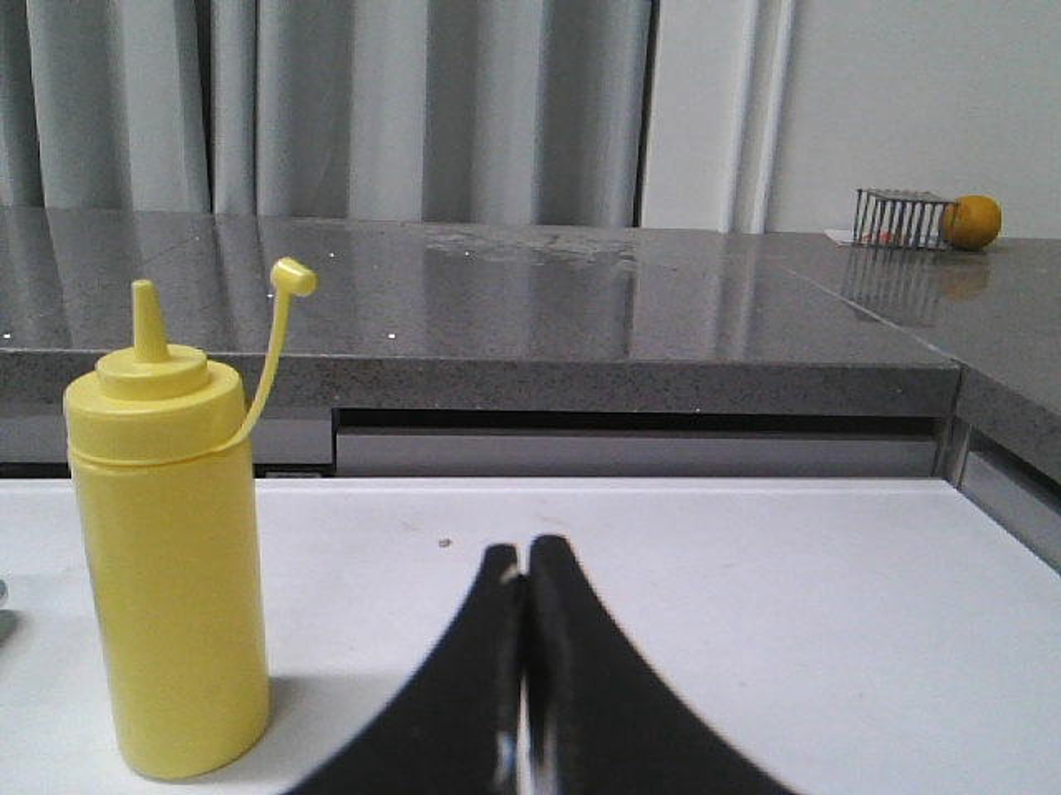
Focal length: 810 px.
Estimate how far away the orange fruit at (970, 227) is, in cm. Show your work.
True size ≈ 6.6 cm
Opposite edges: (970, 196), (970, 249)
Apparent size = 249 - 196 = 53 px
Depth = focal length × true size / apparent size = 810 × 6.6 / 53 = 100.9 cm
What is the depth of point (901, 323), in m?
0.706
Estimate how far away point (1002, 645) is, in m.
0.439
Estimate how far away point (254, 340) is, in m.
0.595
